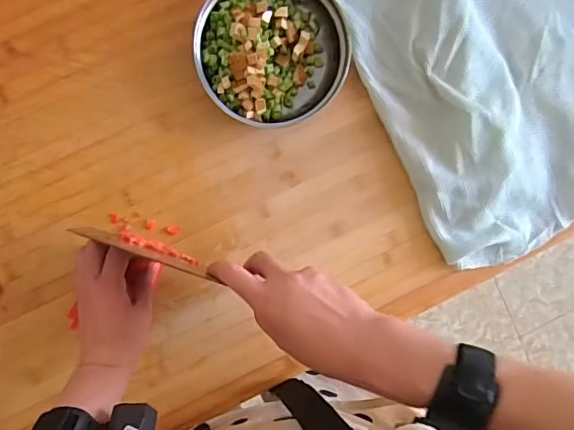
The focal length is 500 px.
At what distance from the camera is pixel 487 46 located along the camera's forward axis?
22.19 inches

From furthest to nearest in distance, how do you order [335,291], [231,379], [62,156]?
[231,379]
[62,156]
[335,291]

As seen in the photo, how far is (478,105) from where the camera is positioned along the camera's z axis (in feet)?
1.814

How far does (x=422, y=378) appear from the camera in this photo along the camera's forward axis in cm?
35.0

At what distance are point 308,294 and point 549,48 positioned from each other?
42.0 cm

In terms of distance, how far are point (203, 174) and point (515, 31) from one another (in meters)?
0.377

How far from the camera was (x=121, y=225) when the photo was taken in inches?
20.42

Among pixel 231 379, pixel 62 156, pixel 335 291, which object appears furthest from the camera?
pixel 231 379

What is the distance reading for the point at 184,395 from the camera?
1.792 feet

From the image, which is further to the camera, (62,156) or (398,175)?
(398,175)

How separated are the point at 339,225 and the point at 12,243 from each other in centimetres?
35.4

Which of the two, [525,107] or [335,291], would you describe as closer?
[335,291]

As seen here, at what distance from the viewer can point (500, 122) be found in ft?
1.825

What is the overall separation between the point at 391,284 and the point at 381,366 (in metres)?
0.230

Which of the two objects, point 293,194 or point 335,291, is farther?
point 293,194

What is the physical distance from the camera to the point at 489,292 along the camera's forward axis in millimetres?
1503

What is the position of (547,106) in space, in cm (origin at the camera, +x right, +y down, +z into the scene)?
(28.8, -12.1, 59.5)

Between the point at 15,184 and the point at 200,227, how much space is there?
0.651 feet

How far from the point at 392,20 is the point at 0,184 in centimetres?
45.0

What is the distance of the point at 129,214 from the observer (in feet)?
1.706

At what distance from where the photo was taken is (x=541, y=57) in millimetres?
590

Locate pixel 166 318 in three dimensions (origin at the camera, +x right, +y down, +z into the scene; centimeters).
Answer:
(-13.2, 11.3, 53.3)

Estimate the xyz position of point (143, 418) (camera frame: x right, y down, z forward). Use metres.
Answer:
(-0.116, 0.165, 0.393)
